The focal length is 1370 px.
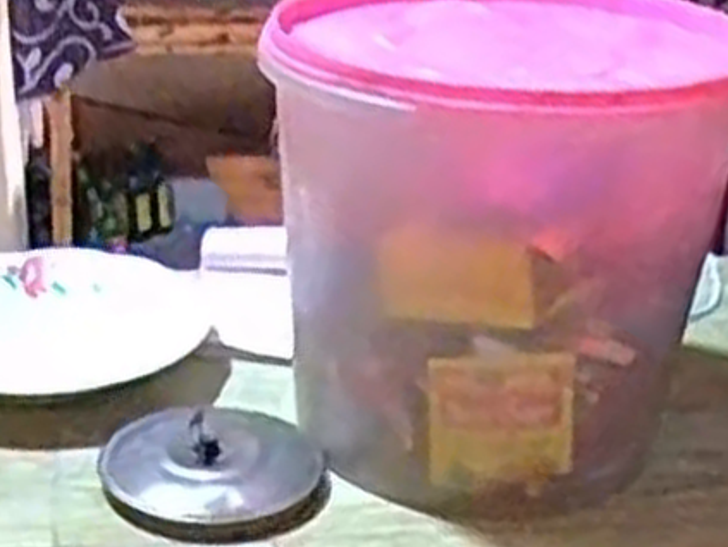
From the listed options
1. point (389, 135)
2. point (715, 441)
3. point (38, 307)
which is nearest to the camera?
point (389, 135)

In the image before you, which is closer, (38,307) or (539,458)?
(539,458)

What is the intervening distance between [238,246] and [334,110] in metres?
0.340

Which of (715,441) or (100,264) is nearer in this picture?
(715,441)

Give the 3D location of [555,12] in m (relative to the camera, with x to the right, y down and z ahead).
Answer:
(0.111, -0.153, 0.831)

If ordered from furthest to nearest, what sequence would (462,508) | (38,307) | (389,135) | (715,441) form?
(38,307)
(715,441)
(462,508)
(389,135)

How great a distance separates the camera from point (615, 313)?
0.728 meters

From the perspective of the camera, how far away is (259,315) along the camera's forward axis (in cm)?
100.0

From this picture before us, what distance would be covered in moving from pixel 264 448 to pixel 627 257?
216 mm

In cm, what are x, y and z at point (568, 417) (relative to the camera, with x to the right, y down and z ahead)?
(10.5, 7.4, 71.6)

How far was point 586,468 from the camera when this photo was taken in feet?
2.440

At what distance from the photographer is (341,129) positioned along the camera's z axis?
691 millimetres

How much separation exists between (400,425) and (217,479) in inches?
4.02

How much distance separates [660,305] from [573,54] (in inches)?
6.84

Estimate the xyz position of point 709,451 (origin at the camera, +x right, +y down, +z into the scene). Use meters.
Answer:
(0.205, 0.106, 0.828)

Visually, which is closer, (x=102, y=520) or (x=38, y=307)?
(x=102, y=520)

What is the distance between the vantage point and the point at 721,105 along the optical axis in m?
0.703

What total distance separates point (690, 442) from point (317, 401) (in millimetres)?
233

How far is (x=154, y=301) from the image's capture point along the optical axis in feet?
3.166

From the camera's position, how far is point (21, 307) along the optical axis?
36.17 inches

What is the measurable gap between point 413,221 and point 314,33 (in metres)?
0.136

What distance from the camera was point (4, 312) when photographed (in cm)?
90.4

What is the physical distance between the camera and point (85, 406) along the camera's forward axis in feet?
2.771
